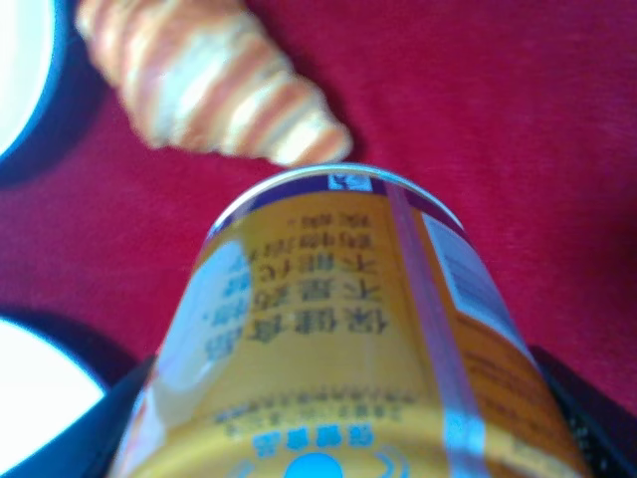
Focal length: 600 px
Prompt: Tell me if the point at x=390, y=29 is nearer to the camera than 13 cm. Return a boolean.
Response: false

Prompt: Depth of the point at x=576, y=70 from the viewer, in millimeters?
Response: The point at x=576, y=70 sits about 303 mm away.

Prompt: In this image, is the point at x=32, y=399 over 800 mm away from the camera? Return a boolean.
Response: false

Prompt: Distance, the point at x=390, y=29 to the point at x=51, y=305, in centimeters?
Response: My estimate is 25.8 cm.

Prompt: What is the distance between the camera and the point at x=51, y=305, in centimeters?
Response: It's about 37.6 cm away.

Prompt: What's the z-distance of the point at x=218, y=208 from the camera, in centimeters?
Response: Estimated at 34.7 cm.

